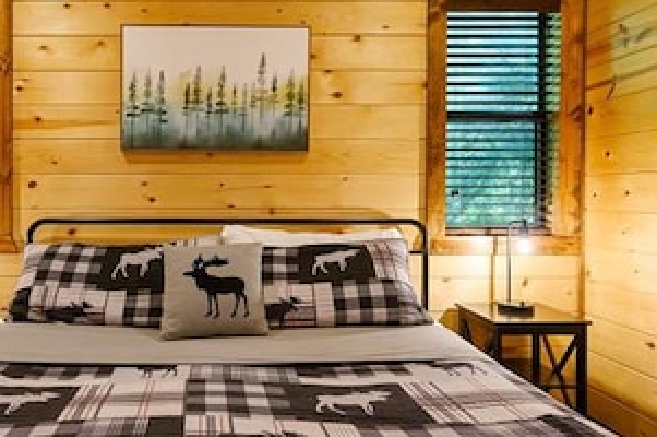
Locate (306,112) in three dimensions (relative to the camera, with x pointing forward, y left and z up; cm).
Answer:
(285, 12, 49)

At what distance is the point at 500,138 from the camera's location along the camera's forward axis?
10.2 feet

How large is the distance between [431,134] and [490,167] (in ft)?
1.09

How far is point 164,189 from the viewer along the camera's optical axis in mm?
2787

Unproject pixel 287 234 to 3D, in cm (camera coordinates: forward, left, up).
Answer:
(262, 19, -7)

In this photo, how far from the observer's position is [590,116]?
3.08 meters

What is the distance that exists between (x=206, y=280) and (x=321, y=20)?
1.42m

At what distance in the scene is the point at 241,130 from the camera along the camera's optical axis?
2.81 m

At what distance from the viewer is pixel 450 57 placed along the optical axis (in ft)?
9.93

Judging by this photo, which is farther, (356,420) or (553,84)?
(553,84)

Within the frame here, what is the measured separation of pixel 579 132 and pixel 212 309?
1.99m

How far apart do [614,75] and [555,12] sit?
0.42 metres

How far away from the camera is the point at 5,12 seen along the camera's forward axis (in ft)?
8.52

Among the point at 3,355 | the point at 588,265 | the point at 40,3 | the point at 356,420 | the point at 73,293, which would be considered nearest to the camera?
the point at 356,420

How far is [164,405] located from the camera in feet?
4.61

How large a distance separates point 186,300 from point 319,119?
1.20 metres

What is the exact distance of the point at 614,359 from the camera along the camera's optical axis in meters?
2.92

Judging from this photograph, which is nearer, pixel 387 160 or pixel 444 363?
pixel 444 363

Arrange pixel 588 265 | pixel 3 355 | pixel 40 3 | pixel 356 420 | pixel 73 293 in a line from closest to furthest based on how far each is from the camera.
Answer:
pixel 356 420 → pixel 3 355 → pixel 73 293 → pixel 40 3 → pixel 588 265

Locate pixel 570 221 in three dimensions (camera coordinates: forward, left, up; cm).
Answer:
(313, -109, -1)

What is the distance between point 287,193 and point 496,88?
1.11 metres

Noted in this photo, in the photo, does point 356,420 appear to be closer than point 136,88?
Yes

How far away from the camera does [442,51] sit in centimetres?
298
